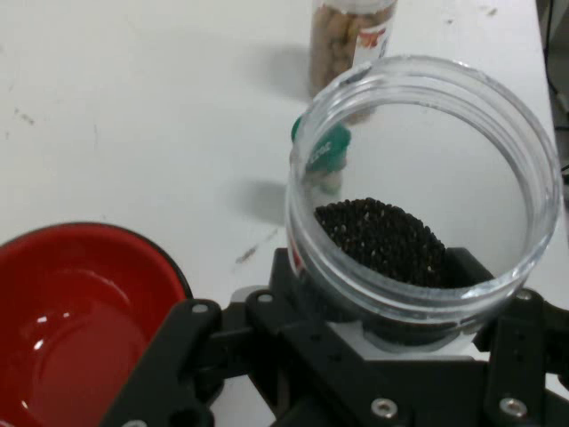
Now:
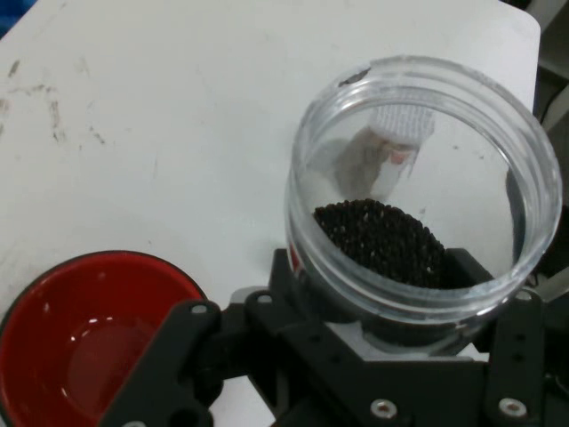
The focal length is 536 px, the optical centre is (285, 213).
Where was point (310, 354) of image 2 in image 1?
on the gripper
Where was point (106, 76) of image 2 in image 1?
[23, 52]
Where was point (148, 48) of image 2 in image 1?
[65, 12]
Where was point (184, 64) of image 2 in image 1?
[107, 17]
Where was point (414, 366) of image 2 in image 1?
on the gripper
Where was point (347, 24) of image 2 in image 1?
out of view
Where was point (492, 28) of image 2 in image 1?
out of view
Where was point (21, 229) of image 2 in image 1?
out of view
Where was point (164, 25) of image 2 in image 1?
out of view
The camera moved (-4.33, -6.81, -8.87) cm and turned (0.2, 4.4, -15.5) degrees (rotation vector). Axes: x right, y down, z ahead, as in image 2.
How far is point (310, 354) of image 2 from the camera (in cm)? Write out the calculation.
Same point in image 1: it moves with the camera, so can't triangulate
Estimated depth: about 11.1 cm
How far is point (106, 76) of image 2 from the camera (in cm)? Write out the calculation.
Same point in image 1: (23, 52)
Lens distortion: small
With the camera's turn undone = (23, 52) rotated by (-0.2, -4.4, 15.5) degrees = (26, -24)
Disparity in y = -24 - 76 = -100 px
Pixels from centre = -24 - 213 = -237 px
Depth = (focal length * move down - pixels from centre * move ahead) / disparity = (536 * (-6.81) - (-237) * (-8.87)) / (-100) = (-3650.16 - 2102.19) / (-100) = -5752.35 / (-100) = 57.5 cm
